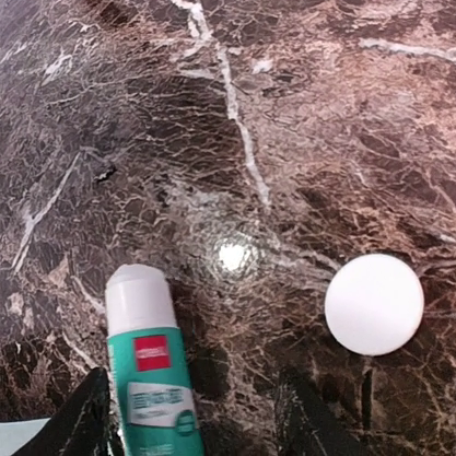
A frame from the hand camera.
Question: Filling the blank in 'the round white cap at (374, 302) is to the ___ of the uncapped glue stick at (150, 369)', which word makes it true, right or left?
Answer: right

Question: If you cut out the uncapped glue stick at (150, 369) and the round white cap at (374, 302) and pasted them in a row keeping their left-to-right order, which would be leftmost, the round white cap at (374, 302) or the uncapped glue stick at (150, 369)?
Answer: the uncapped glue stick

